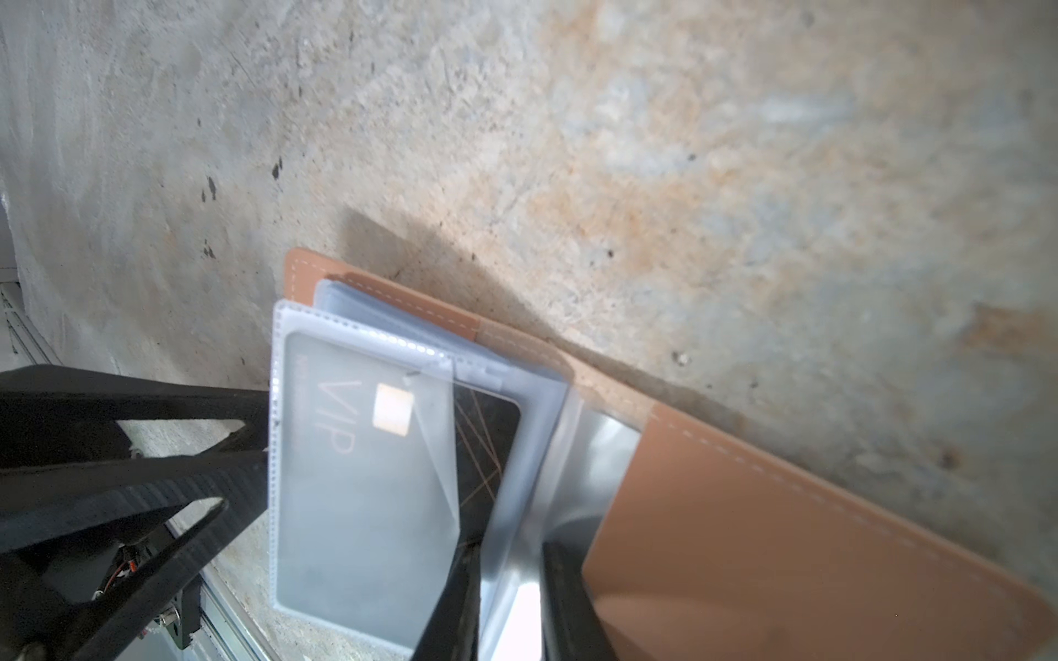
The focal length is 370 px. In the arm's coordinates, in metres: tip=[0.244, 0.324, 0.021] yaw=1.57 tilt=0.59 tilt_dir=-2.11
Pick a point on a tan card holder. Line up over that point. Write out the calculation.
Tan card holder: at (707, 540)
Where the gripper would land: (514, 563)
Gap right in the image ≈ 0.042 m
Gap up in the image ≈ 0.022 m
Image right, in the arm's axes = (cos(yaw), sin(yaw)) = (cos(1.57), sin(1.57)) = (0.001, 1.000)
Image up, in the arm's axes = (-sin(yaw), cos(yaw)) = (-1.000, 0.001)
Move = gap right × image right + gap up × image up = 0.042 × (0.001, 1.000) + 0.022 × (-1.000, 0.001) = (-0.022, 0.042) m
Target = tip + move = (0.244, 0.324) + (-0.022, 0.042) = (0.222, 0.366) m
Distance to move = √((-0.022)² + 0.042²) = 0.047 m
Lined up before the move (within 0.02 m)? 0.047 ≥ 0.02, so no
